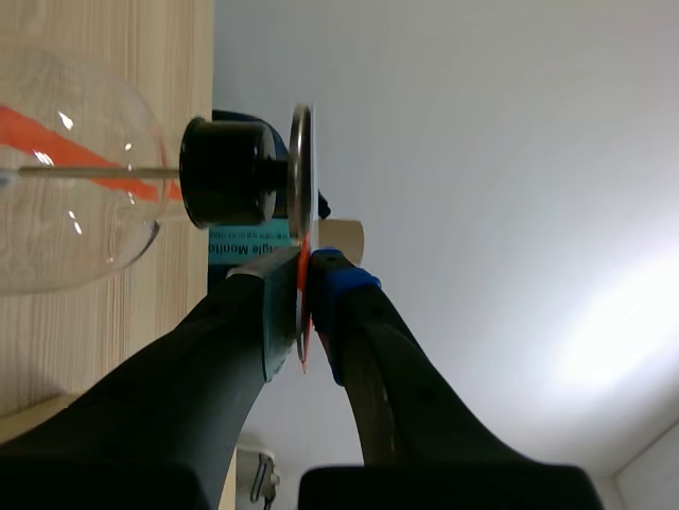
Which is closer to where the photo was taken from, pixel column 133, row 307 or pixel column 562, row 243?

Depth-wise, of pixel column 133, row 307 and pixel column 562, row 243, the nearer is pixel column 133, row 307.

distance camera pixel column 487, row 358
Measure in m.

From the look of it, pixel column 487, row 358 is 1.59 m from the camera.

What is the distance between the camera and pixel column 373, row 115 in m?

From where the picture was taken, pixel column 373, row 115 is about 1.00 m away.

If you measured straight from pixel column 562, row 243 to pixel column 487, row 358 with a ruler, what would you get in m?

The vector from pixel column 562, row 243 to pixel column 487, row 358 has a length of 0.57 m.

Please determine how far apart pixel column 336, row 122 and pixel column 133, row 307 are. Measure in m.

The distance separating pixel column 336, row 122 and pixel column 133, row 307 is roughly 0.79 m.

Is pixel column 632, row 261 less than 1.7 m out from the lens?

Yes

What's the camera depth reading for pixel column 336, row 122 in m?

Pixel column 336, row 122 lies at roughly 1.01 m from the camera.

